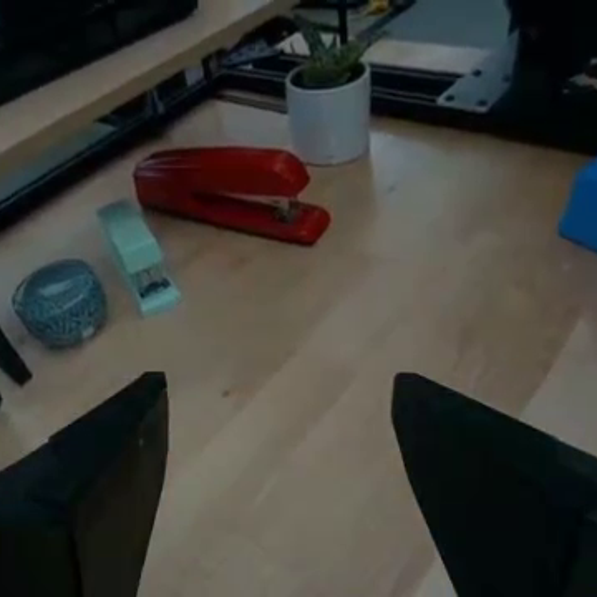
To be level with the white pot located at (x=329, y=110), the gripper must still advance 40 cm.
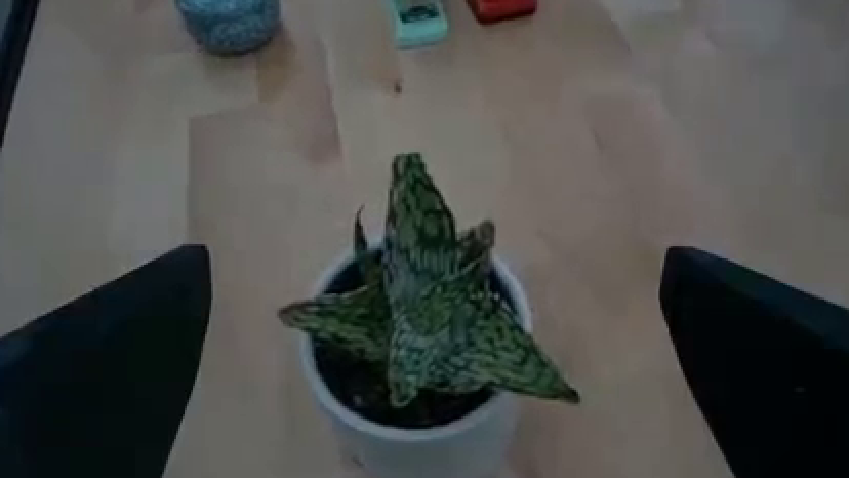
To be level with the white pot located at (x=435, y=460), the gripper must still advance 7 cm.
